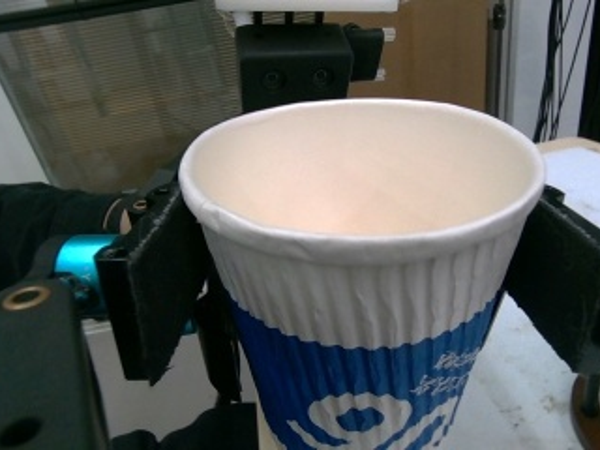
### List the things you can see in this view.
I can see a paper cup, black gripper jaws, a bright blue metallic part, some dark cables and a pale work surface.

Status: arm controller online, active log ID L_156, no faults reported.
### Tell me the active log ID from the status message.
The active log ID is L_156.

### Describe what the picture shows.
A white and blue ribbed paper cup is positioned between two black gripper jaws, with robot-like hardware and a pale surface around it.

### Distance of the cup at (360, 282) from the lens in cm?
Close to 6.2 cm.

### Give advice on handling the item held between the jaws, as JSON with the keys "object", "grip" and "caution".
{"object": "paper cup", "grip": "hold gently from both sides", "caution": "avoid squeezing hard, as the thin wall can crumple"}

